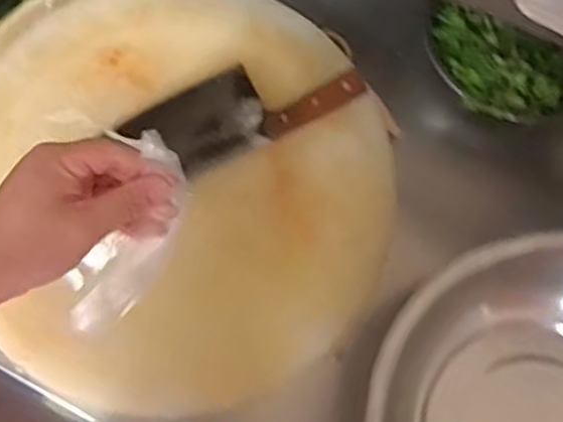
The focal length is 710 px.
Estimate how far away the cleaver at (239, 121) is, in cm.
76.9
